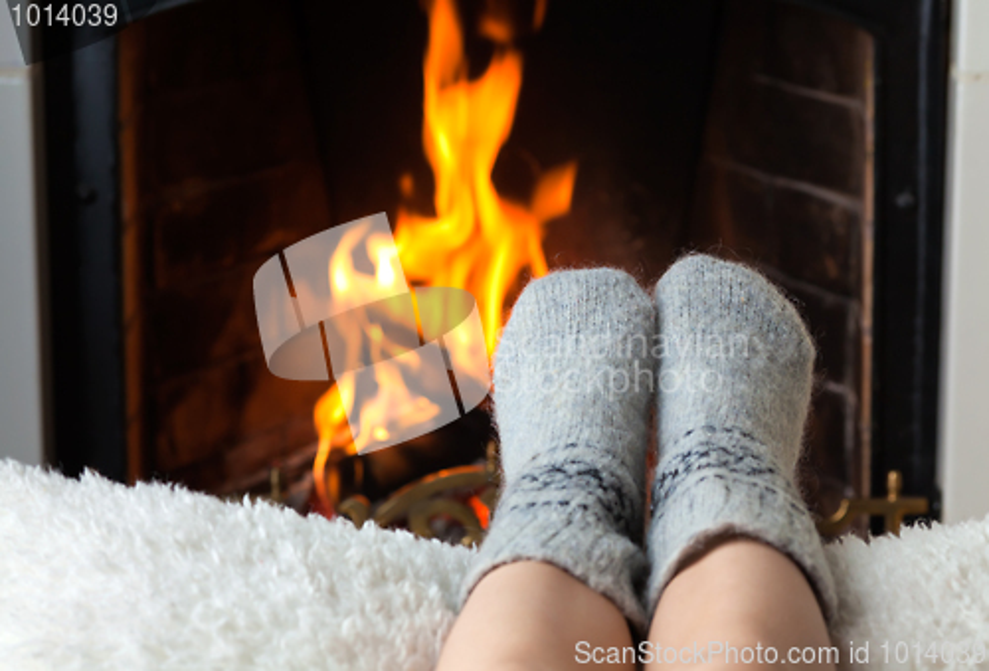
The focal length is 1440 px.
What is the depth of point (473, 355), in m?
1.072
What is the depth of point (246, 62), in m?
1.041
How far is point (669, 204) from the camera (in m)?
1.100
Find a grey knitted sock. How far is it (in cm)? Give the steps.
Position in the image: (730, 422)
Edges: (722, 264), (829, 616)
Size in pixels = √((829 - 722)² + (616 - 264)²) = 368 px
Physical size ≈ 20.0 cm
Distance = focal length · physical size / size in pixels = 1440 · 20.0 / 368 = 78.3 cm
